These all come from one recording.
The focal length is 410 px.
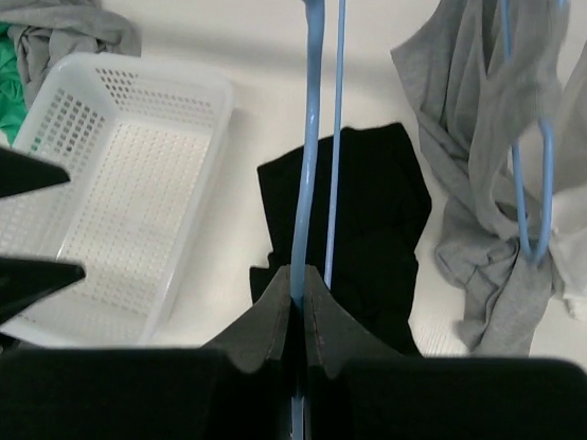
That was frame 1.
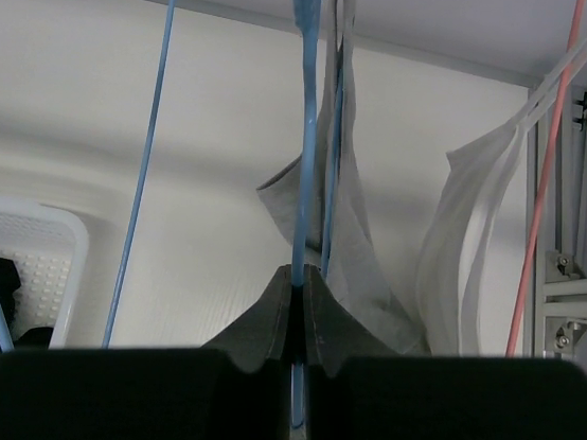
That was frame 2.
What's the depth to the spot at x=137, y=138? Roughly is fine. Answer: 561 mm.
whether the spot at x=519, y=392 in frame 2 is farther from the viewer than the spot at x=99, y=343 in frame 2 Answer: Nope.
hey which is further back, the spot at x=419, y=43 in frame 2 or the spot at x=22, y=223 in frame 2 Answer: The spot at x=419, y=43 in frame 2.
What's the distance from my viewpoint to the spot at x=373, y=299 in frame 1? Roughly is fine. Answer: 463 mm.
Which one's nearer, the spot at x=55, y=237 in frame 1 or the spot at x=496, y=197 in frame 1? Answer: The spot at x=496, y=197 in frame 1.
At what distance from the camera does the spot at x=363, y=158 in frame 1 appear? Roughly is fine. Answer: 533 mm.
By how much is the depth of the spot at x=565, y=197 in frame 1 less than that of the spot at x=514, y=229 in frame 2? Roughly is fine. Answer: 248 mm.
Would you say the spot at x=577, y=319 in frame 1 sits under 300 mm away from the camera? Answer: Nope.
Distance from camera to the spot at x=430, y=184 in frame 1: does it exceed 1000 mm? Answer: Nope.
